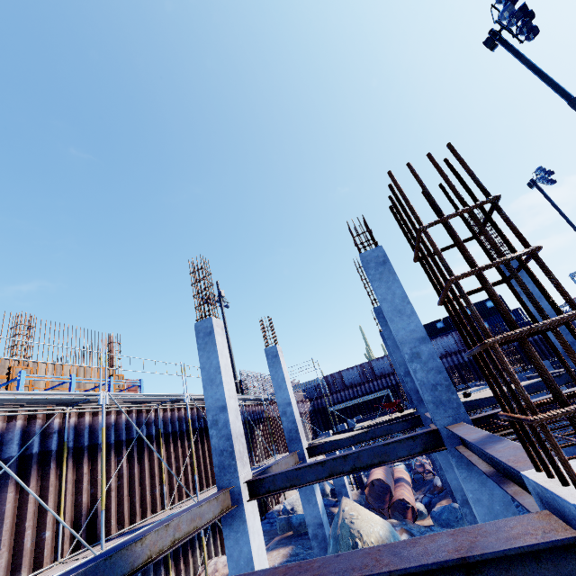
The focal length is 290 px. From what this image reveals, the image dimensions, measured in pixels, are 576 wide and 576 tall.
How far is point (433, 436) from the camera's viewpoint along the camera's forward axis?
19.0 feet

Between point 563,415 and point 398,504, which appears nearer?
point 563,415

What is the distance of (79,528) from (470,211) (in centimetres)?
1234

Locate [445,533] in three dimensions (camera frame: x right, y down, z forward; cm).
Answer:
(90, 141, 165)

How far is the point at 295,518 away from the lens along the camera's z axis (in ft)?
44.2

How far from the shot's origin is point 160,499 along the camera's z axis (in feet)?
37.3

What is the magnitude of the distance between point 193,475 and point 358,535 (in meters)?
9.51

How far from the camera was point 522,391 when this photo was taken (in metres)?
1.46

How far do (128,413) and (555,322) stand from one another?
1351cm

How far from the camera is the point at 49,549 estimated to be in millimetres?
7652

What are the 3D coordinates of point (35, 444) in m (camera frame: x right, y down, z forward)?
(-7.18, 4.44, 8.19)

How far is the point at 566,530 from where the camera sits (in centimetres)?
134

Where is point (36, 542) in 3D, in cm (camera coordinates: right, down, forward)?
(-655, 662, 750)

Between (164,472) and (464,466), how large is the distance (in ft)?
37.5

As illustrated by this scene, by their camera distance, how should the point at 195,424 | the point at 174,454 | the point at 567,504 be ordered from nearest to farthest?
the point at 567,504
the point at 174,454
the point at 195,424

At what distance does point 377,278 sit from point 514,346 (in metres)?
32.3

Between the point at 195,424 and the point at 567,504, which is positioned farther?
the point at 195,424

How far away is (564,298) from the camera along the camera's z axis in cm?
154

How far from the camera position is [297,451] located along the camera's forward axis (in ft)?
34.8

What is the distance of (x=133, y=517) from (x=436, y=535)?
40.4 ft

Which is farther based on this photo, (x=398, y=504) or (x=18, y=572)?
(x=398, y=504)

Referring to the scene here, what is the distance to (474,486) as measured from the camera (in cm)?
512

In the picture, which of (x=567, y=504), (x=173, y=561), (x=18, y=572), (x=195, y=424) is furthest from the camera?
(x=195, y=424)
